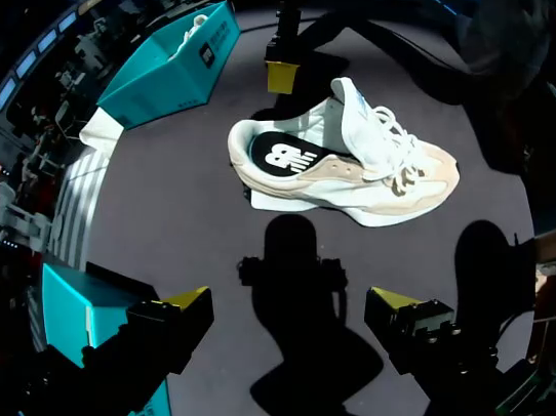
<question>How far is the spot at column 361, row 105 from me, looking through this camera in millimeters? Roughly is fine. Say it as you would aloud.</question>
<answer>one hundred forty-three millimetres</answer>
<question>Need depth of the spot at column 136, row 58 from the camera. Give it in millimeters. Roughly is fine. Say it as you would aloud.</question>
<answer>four hundred fifty-two millimetres</answer>
<question>Of the spot at column 248, row 287 and the spot at column 361, row 90, which one is farther from the camera?</question>
<answer>the spot at column 361, row 90</answer>
<question>How far away from the viewer does the spot at column 262, row 48 sit in millimeters? Roughly is fine. Say it as you would aloud.</question>
<answer>four hundred fifty-seven millimetres</answer>
<question>What's the distance to the spot at column 177, row 188 from the camera position in millimeters? Roughly is fine. Say it as you would aloud.</question>
<answer>three hundred sixty-one millimetres</answer>
<question>Range to the spot at column 121, row 292 in millimeters? Roughly is fine. Say it as you would aloud.</question>
<answer>two hundred ninety-seven millimetres</answer>
<question>Report the point-to-point distance between the spot at column 136, row 58 and the spot at column 177, row 188. Give it in millimeters. Roughly is fine. Say it as you would aloud.</question>
<answer>five hundred nineteen millimetres</answer>
<question>If you measured straight from the spot at column 361, row 90 to the spot at column 262, row 48 with a ruler, what would you get in millimeters? Roughly is fine. Say it as you would aloud.</question>
<answer>three hundred seven millimetres</answer>
